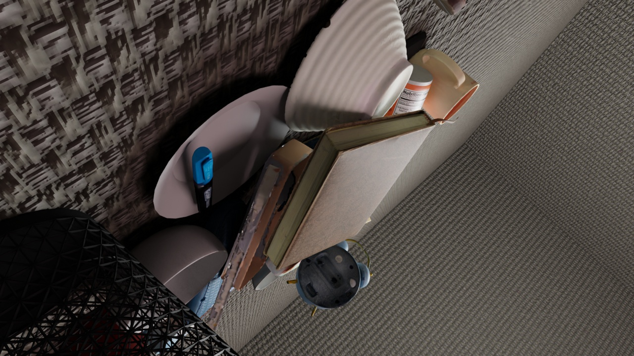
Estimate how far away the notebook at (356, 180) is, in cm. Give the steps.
Edges: (404, 114), (277, 270)
Actual span across the view ≈ 23.3 cm
Span in the image = √((404 − 277)² + (270 − 114)²) = 201 px
Focal length ≈ 450 px
Depth = focal length × actual span ÷ span in the image = 450 × 23.3 ÷ 201 = 52.2 cm
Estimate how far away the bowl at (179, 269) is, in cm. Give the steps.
Edges: (153, 233), (206, 286)
Actual span across the view ≈ 8.2 cm
Span in the image = √((206 − 153)² + (286 − 233)²) = 75 px
Depth = focal length × actual span ÷ span in the image = 450 × 8.2 ÷ 75 = 49.2 cm
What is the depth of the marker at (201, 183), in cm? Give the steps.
Edges: (202, 146), (202, 212)
Actual span across the view ≈ 6.2 cm
Span in the image = 212 − 146 = 66 px
Depth = focal length × actual span ÷ span in the image = 450 × 6.2 ÷ 66 = 42.3 cm
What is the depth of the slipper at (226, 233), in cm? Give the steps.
Edges: (234, 198), (194, 313)
Actual span across the view ≈ 16.8 cm
Span in the image = √((234 − 194)² + (313 − 198)²) = 122 px
Depth = focal length × actual span ÷ span in the image = 450 × 16.8 ÷ 122 = 62.0 cm
